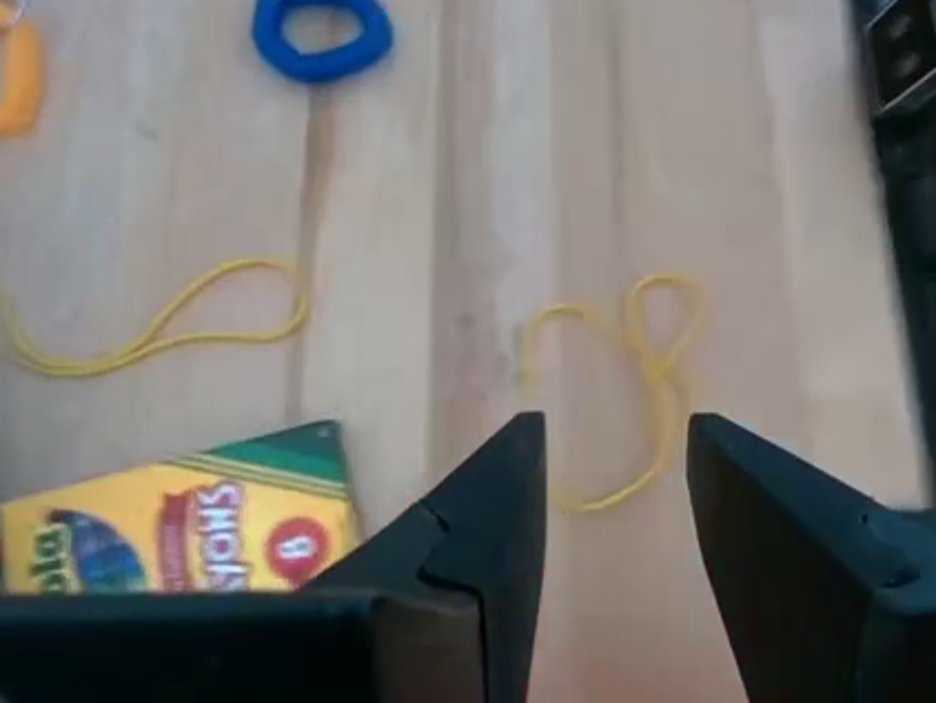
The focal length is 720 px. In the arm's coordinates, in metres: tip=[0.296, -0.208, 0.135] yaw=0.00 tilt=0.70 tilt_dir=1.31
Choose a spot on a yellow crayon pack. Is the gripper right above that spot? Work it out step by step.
Yellow crayon pack: at (174, 537)
Where the gripper would land: (497, 498)
Error right in the image ~ -0.094 m
Error up in the image ~ -0.014 m
Image right, in the arm's axes = (cos(yaw), sin(yaw)) = (cos(0.00), sin(0.00)) = (1.000, 0.000)
Image up, in the arm's axes = (-sin(yaw), cos(yaw)) = (0.000, 1.000)
Move = error right * image right + error up * image up = -0.094 * (1.000, 0.000) + (-0.014) * (0.000, 1.000) = (-0.094, -0.014) m
New position = tip + move = (0.296, -0.208) + (-0.094, -0.014) = (0.202, -0.222) m
Length of the move = sqrt((-0.094)**2 + (-0.014)**2) = 0.095 m
Lined up (within 0.02 m)? 0.095 >= 0.02, so no
